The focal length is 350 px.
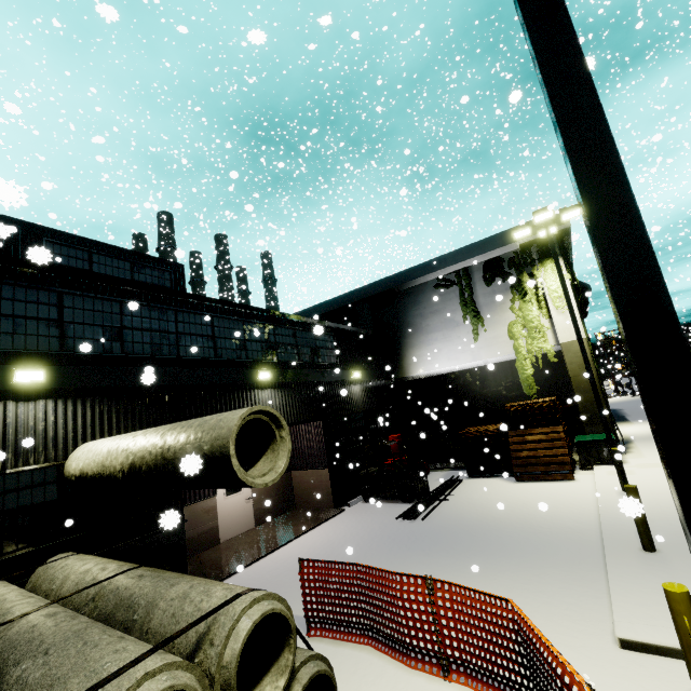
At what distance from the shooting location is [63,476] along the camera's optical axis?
7.09 m

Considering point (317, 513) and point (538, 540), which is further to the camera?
point (317, 513)

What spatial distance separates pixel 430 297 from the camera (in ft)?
63.4

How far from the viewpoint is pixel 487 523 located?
9.60 m

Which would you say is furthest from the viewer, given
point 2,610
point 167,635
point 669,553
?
point 669,553

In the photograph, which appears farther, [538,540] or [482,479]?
[482,479]

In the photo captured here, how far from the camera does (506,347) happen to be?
1694cm

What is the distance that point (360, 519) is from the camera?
462 inches

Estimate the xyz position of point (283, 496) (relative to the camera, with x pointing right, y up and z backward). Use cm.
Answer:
(-253, -613, -1405)

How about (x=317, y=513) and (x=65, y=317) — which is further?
(x=317, y=513)

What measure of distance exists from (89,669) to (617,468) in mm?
12272

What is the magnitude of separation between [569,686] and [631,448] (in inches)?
626

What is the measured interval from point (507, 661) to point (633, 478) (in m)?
9.95

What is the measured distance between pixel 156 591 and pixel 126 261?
1139cm

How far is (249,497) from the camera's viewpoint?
12.8 metres

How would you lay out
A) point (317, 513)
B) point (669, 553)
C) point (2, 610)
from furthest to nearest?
point (317, 513), point (669, 553), point (2, 610)

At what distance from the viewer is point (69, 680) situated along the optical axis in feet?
9.48

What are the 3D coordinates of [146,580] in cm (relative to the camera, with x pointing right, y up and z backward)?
(-266, -314, -462)

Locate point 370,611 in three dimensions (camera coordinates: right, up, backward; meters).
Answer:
(0.39, -4.11, -5.34)

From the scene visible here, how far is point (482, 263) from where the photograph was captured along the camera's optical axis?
1788 centimetres

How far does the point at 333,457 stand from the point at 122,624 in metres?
10.2

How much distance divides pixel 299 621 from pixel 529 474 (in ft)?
36.5

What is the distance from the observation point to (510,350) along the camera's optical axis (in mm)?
16844
